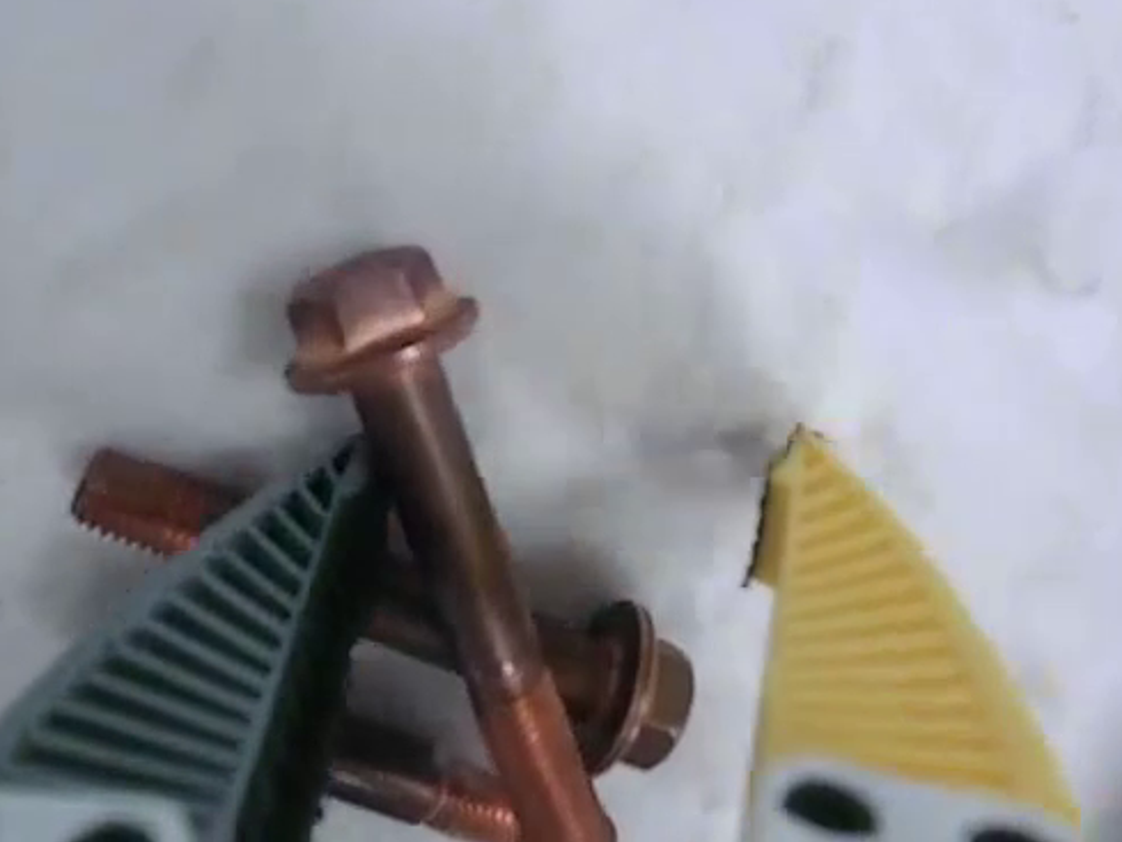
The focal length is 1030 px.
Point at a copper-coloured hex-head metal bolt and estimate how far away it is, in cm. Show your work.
Location: (372, 322)
Opposite edges: (359, 255), (491, 756)
Span in the image = sqrt((491 - 359)^2 + (756 - 255)^2) = 518 px
Real span: about 5.9 cm
Distance from the camera = focal length * real span / span in the image = 1030 * 5.9 / 518 = 11.7 cm
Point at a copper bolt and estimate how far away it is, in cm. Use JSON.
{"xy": [622, 677], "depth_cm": 12.7}
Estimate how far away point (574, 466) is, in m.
0.134
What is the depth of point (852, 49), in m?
0.119
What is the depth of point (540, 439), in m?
0.132
